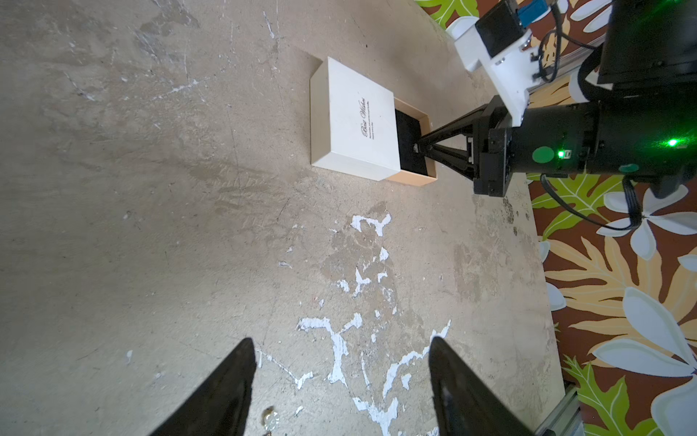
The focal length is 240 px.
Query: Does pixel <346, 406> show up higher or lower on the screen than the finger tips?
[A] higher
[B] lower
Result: B
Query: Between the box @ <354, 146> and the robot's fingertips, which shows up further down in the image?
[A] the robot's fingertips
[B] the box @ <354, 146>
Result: A
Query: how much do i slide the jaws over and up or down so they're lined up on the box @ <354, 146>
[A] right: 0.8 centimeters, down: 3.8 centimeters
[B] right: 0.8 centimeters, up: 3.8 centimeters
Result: B
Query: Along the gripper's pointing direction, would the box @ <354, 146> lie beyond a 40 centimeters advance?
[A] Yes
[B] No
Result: B
